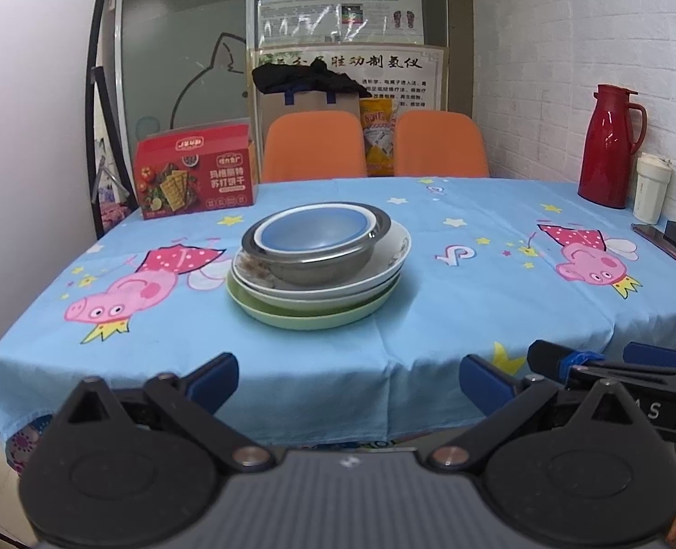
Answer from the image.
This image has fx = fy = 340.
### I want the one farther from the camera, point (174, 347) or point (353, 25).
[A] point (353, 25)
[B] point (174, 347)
A

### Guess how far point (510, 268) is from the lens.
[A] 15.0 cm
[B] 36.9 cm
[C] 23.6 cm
B

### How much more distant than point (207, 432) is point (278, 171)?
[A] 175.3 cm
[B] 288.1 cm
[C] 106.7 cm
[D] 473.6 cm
C

